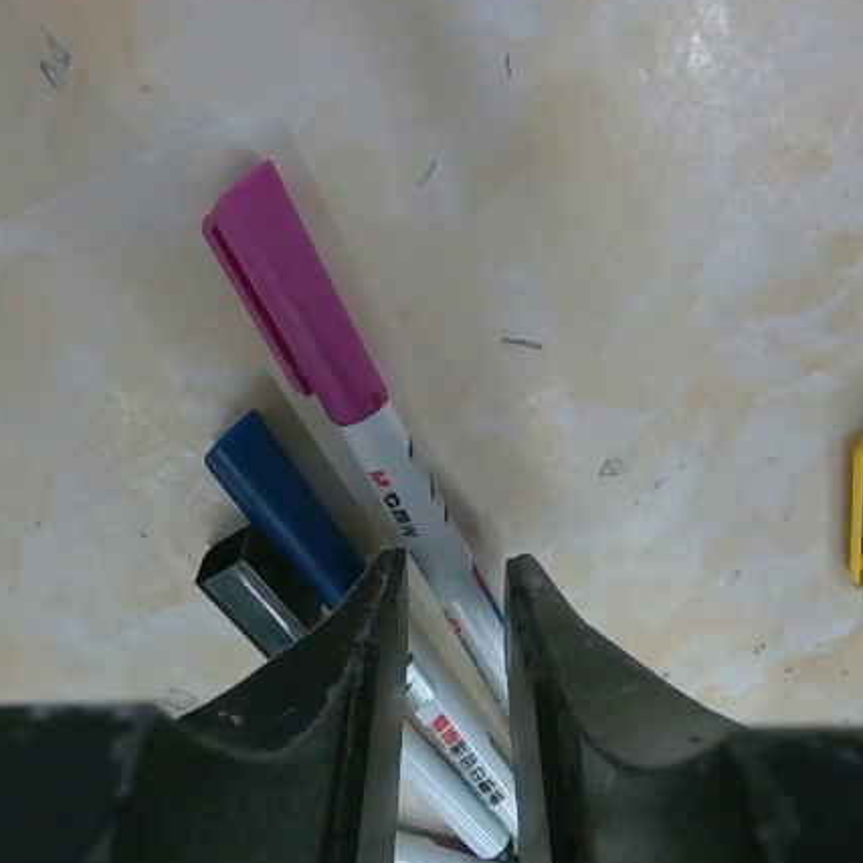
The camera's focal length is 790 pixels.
> Quick sanity check: is the purple cap at pixel x=253, y=229 closer than 10 cm to the end effector tips? Answer yes or no.
Yes.
